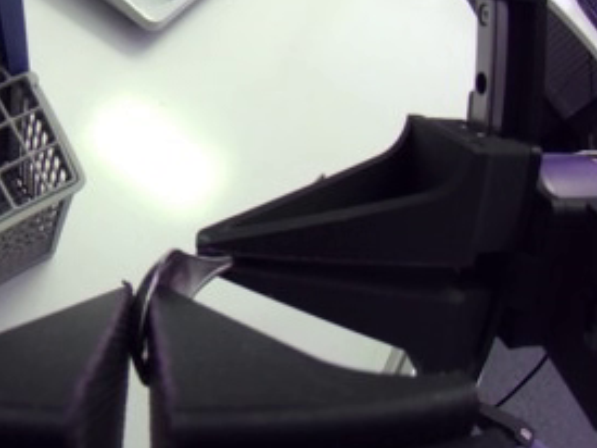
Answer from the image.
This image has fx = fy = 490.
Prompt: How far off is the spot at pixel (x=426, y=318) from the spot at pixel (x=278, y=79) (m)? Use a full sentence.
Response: As the crow flies, the spot at pixel (x=278, y=79) to the spot at pixel (x=426, y=318) is 0.346 metres.

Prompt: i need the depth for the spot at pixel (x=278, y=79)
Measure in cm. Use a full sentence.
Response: The spot at pixel (x=278, y=79) is at a depth of 44.0 centimetres.

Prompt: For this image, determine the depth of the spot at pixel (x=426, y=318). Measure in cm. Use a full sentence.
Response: In this image, the depth of the spot at pixel (x=426, y=318) is roughly 13.7 centimetres.

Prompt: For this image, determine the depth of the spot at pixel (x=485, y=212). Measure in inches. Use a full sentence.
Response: The estimated depth of the spot at pixel (x=485, y=212) from the camera is 4.8 inches.

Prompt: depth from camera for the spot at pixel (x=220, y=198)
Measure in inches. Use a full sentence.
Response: The z-distance from the camera to the spot at pixel (x=220, y=198) is 14.4 inches.

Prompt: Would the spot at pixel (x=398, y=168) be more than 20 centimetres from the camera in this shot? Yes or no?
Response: No

